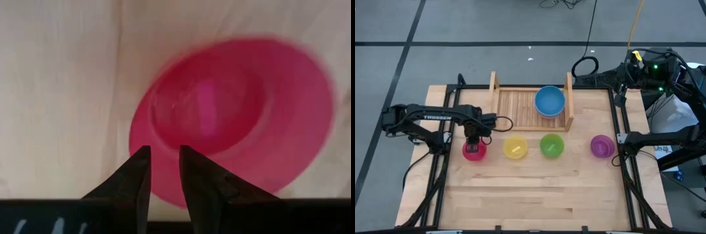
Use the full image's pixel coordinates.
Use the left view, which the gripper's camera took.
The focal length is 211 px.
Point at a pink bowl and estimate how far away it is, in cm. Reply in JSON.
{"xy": [234, 123], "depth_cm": 17.0}
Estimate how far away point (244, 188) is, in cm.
6.1
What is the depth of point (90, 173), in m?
0.188
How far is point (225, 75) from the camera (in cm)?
15.1
